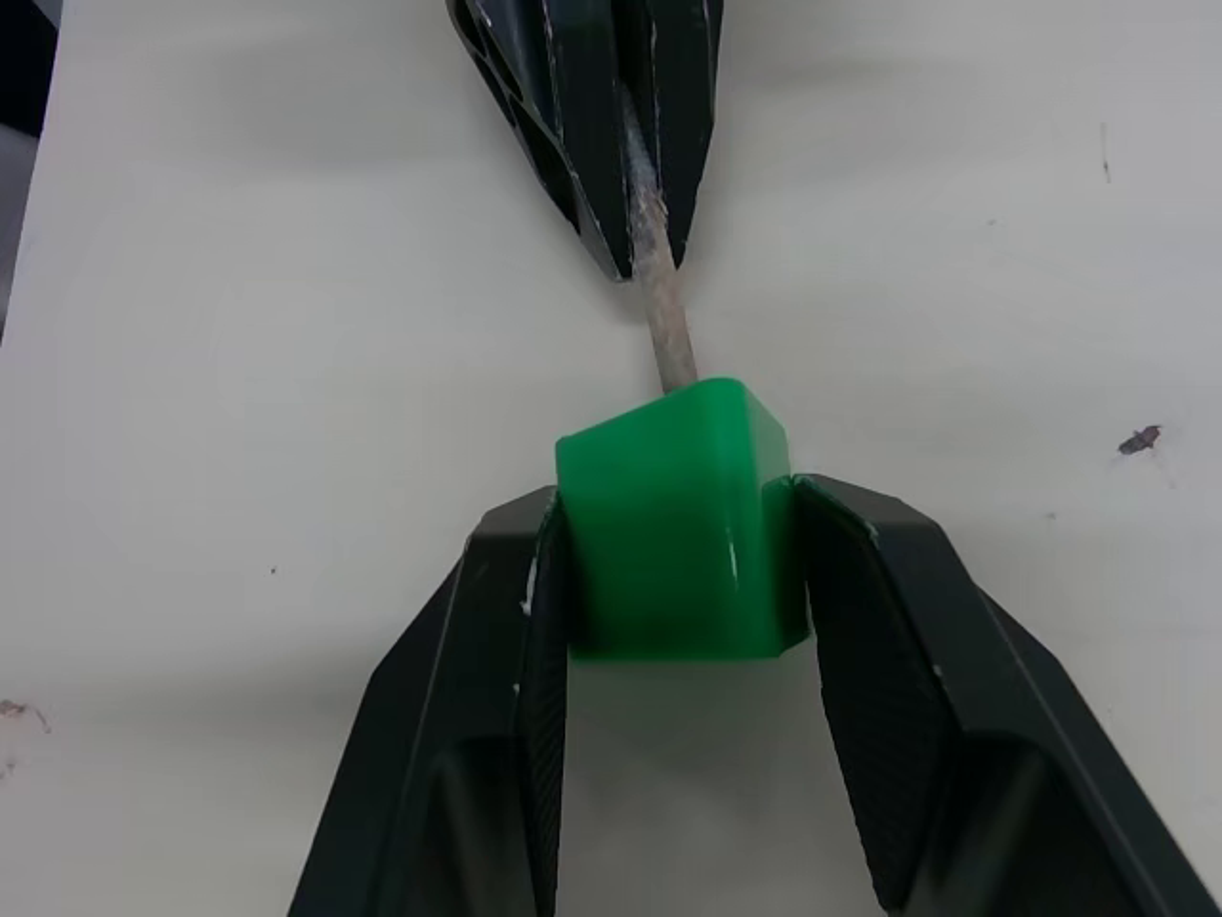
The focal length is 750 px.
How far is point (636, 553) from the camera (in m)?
0.082
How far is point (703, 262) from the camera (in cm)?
10.2
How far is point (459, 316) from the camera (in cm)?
10.8
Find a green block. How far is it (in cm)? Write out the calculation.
Location: (676, 516)
Edges: (667, 394), (692, 660)
Apparent size = √((692 − 667)² + (660 − 394)²) = 267 px
Real size ≈ 2.9 cm
Distance from the camera = focal length × real size / apparent size = 750 × 2.9 / 267 = 8.1 cm
